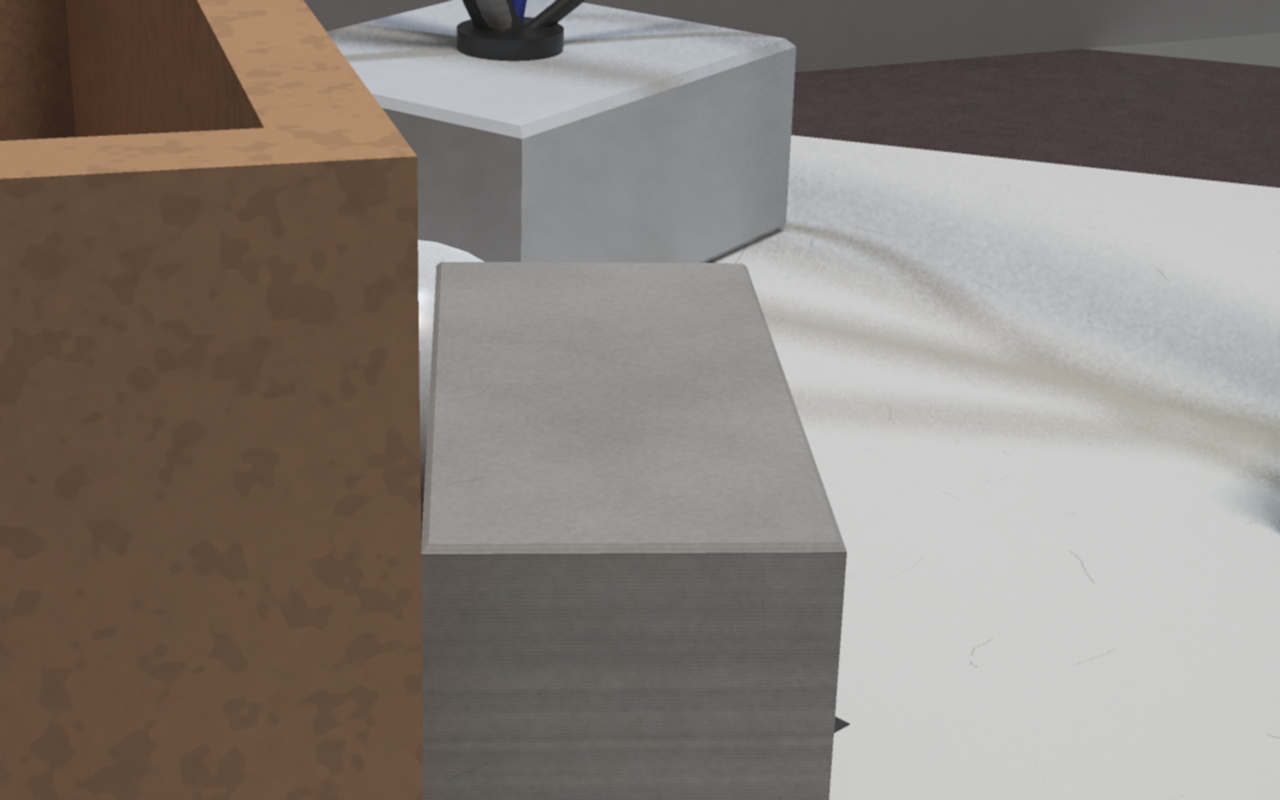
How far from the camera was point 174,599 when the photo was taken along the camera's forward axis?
187 millimetres

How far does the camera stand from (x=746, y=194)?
0.535 metres

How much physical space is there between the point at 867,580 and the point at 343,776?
0.621 ft

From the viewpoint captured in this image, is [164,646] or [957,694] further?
[957,694]

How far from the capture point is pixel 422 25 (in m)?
0.538

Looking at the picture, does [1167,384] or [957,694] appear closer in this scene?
[957,694]

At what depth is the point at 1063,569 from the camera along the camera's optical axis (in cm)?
38.1

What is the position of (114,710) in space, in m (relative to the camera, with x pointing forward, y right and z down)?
(0.189, -0.045, 0.027)

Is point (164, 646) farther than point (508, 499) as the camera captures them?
No

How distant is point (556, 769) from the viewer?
24.9 cm

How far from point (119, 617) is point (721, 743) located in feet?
0.280

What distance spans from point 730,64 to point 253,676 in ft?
1.130

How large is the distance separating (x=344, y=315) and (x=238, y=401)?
0.011 m

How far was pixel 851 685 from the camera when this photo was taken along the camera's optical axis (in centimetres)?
34.2

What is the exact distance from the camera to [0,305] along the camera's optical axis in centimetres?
17.3

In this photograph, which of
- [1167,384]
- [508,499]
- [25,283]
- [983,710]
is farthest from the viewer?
[1167,384]

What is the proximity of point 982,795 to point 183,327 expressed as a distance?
0.173 metres

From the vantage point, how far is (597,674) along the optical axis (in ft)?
0.802

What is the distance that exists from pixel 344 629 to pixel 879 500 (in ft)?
0.737

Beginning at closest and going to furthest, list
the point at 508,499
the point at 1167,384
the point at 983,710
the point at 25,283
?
the point at 25,283, the point at 508,499, the point at 983,710, the point at 1167,384

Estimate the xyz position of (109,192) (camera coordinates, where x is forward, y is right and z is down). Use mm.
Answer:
(172, -42, -16)

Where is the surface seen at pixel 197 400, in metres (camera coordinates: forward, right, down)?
(0.180, -0.037, 0.000)

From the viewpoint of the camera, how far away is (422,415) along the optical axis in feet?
1.131
